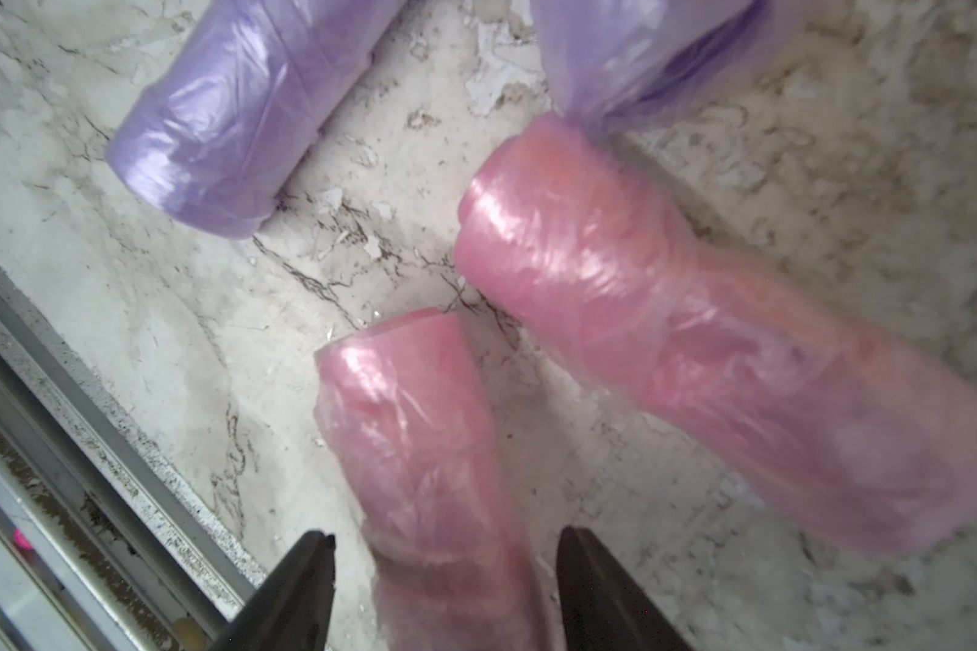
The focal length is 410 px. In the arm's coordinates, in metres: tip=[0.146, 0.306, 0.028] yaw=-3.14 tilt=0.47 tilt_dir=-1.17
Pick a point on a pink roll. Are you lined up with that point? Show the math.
Pink roll: at (865, 442)
Where the gripper would land: (437, 557)
Error right in the picture ≈ 0.075 m
Error up in the picture ≈ 0.033 m
Picture right, in the arm's axes = (cos(yaw), sin(yaw)) = (cos(-3.14), sin(-3.14)) = (-1.000, -0.002)
Picture up, in the arm's axes = (-sin(yaw), cos(yaw)) = (0.002, -1.000)
Move = error right · picture right + error up · picture up = 0.075 · (-1.000, -0.002) + 0.033 · (0.002, -1.000) = (-0.075, -0.033) m
New position = tip + move = (0.146, 0.306) + (-0.075, -0.033) = (0.071, 0.273) m
Length of the move = √((-0.075)² + (-0.033)²) = 0.082 m
Lined up (within 0.02 m)? 0.082 ≥ 0.02, so no
